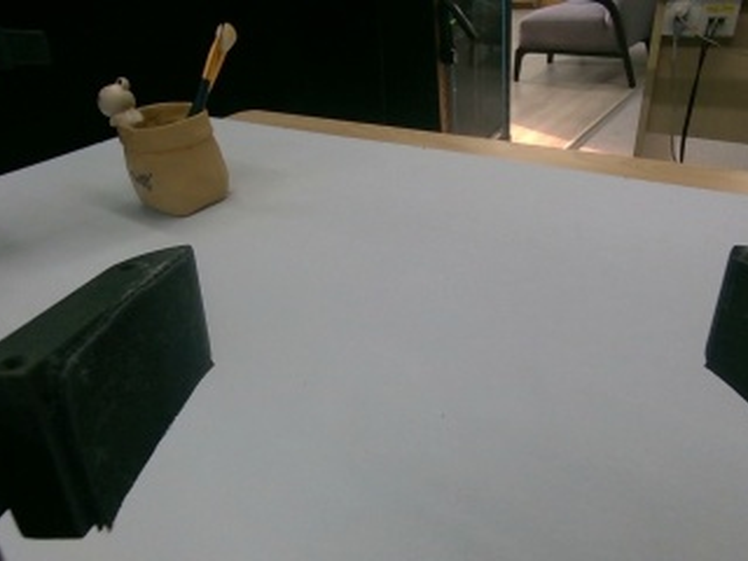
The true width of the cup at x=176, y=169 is 7.5 cm.
